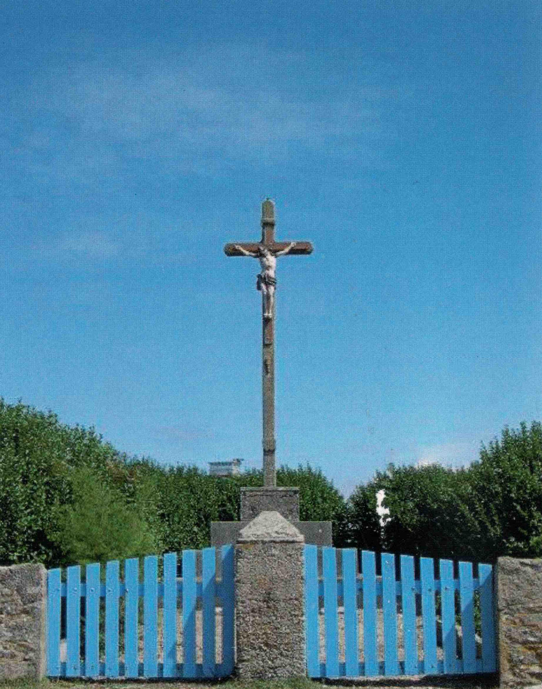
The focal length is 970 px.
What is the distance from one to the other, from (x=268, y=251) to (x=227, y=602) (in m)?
5.96

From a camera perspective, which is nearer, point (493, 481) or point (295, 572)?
point (295, 572)

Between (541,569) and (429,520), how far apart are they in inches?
298

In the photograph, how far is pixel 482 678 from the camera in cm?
898

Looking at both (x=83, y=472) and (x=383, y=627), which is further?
(x=83, y=472)

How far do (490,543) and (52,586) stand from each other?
5846mm

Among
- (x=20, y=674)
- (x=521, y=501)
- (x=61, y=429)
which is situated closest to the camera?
(x=20, y=674)

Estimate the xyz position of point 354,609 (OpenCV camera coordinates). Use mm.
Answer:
(764, 2416, 8828)

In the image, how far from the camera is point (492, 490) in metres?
12.2

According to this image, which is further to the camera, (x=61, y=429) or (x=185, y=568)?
(x=61, y=429)

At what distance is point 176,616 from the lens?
890cm

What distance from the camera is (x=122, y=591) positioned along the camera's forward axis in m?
9.00

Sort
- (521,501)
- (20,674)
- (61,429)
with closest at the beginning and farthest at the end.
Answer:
(20,674)
(521,501)
(61,429)

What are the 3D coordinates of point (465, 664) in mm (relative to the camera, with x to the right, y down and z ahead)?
(1791, 2943, 8914)

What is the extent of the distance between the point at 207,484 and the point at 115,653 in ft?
31.9

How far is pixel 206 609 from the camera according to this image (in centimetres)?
881

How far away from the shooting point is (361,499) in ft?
58.8

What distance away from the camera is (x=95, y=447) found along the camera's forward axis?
14.6m

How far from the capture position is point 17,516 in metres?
12.4

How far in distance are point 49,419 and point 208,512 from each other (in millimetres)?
5034

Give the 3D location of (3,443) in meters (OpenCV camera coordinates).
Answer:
(-3.57, 1.32, 12.90)

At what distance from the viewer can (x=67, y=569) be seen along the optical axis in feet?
28.7

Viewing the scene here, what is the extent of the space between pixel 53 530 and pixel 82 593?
11.8 ft
